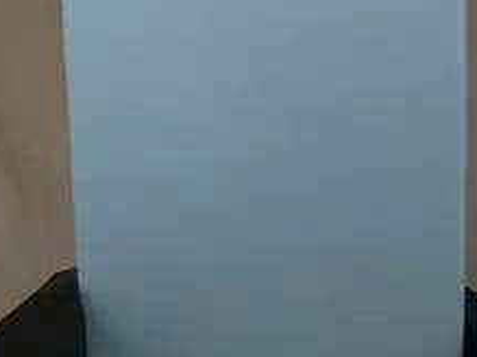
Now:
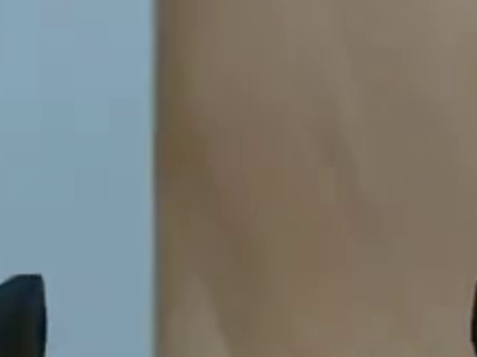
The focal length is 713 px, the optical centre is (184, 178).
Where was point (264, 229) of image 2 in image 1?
out of view
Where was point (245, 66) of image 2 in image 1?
out of view
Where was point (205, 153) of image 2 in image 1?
out of view
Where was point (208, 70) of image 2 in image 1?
out of view
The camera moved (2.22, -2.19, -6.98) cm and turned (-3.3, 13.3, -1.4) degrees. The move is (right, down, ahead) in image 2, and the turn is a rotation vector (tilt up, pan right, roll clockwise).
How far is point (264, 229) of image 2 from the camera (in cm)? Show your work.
In image 1: out of view, so can't triangulate
Depth by eye ≈ 20.0 cm
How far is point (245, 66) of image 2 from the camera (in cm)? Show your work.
In image 1: out of view, so can't triangulate
Depth by eye ≈ 19.8 cm
